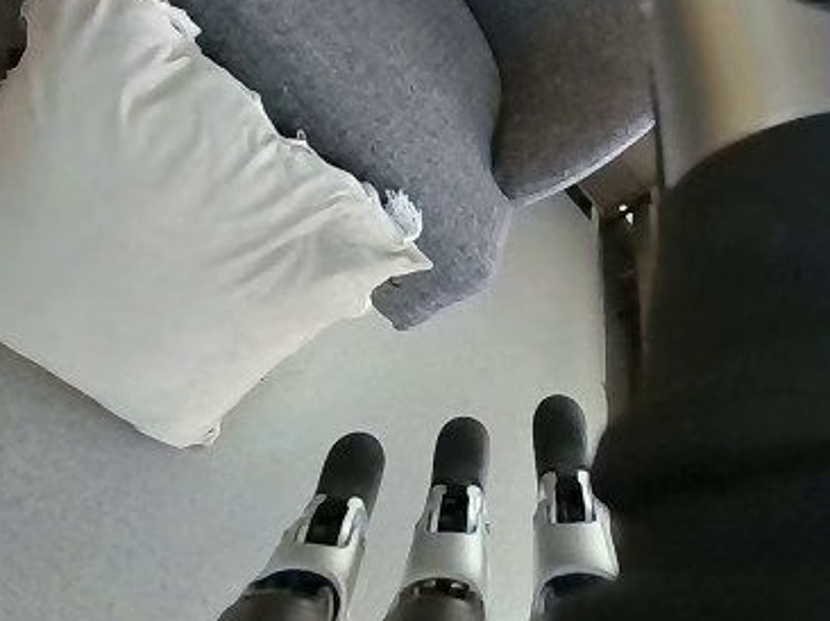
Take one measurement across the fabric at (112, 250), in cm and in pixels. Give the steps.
True size ~ 33.9 cm
Edge pixels: (21, 350), (254, 97)
Size in pixels = sqrt((254 - 21)**2 + (350 - 97)**2) = 344 px
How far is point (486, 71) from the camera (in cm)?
112.7
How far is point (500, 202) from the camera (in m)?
0.95
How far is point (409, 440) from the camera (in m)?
1.20
